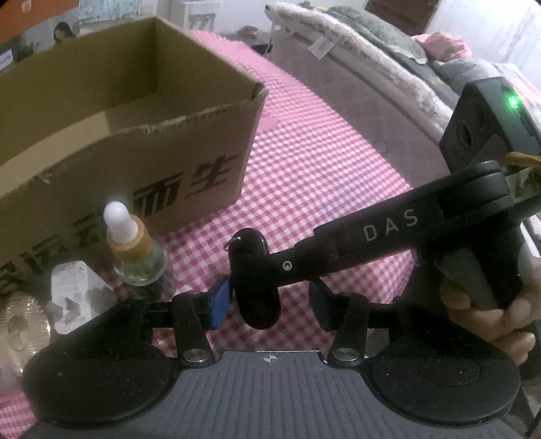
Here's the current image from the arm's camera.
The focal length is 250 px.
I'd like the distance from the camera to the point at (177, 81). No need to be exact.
approx. 8 inches
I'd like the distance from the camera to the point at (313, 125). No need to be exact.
approx. 12 inches
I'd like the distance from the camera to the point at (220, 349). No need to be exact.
approx. 6 inches
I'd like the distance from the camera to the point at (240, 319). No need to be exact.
approx. 7 inches
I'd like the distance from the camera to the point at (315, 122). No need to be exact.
approx. 12 inches
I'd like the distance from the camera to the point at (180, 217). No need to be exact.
approx. 7 inches
